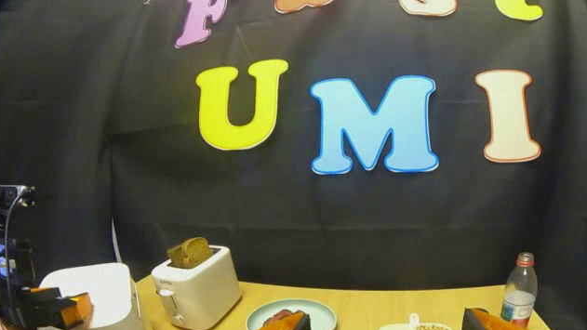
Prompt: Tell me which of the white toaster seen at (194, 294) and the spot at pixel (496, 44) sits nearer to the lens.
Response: The white toaster seen at (194, 294).

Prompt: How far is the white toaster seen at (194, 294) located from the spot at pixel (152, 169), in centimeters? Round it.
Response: Approximately 66 cm.

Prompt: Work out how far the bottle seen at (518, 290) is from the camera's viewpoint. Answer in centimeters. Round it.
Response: Approximately 34 cm.

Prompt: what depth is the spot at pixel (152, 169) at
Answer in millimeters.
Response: Approximately 1063 mm.

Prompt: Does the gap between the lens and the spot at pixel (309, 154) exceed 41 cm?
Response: Yep.

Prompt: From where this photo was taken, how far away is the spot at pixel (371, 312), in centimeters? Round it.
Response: Approximately 60 cm.

